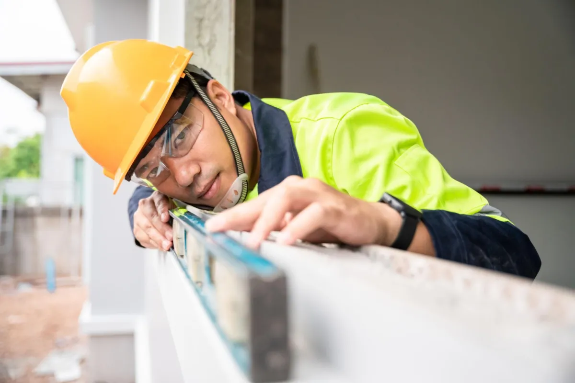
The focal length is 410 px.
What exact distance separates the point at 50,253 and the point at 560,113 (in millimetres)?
11666

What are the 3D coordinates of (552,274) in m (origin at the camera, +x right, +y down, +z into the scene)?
(3.11, 0.97, 4.82)

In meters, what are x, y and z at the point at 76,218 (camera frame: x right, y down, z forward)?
(-5.73, 0.74, 11.19)

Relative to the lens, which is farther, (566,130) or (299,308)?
(566,130)

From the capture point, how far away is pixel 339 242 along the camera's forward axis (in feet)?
2.52

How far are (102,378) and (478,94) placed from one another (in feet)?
15.7

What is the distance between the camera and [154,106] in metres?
1.47

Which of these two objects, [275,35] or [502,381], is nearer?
[502,381]

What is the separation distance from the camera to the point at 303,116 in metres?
1.57

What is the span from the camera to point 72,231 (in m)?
11.2

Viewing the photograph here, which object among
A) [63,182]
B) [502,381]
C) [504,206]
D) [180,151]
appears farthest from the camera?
[63,182]

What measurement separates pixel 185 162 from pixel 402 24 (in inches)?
140

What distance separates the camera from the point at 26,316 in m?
7.33

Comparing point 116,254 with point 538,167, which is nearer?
point 116,254

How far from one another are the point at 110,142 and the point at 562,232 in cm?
523

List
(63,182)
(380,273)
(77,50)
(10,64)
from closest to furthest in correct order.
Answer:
(380,273)
(77,50)
(10,64)
(63,182)

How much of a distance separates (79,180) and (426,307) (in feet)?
53.5

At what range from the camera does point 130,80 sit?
1486 millimetres

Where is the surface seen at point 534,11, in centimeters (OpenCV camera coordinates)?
(275, -201, 459)

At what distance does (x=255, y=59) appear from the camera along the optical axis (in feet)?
11.9

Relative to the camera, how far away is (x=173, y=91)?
1.53 metres

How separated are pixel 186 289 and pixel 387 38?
13.2 ft

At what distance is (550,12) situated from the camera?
4637 millimetres
